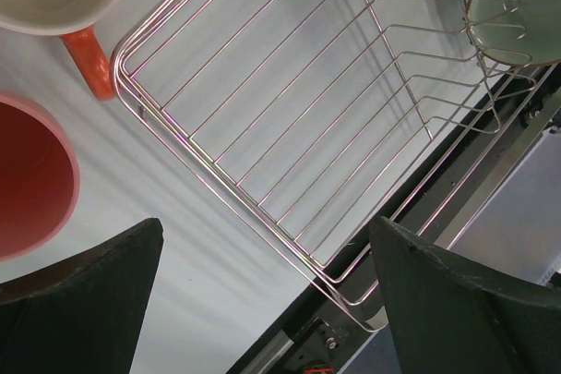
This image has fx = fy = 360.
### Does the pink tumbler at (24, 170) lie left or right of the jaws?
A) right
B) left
B

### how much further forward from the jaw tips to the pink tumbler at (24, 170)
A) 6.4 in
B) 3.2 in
B

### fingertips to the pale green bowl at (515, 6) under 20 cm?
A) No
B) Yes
A

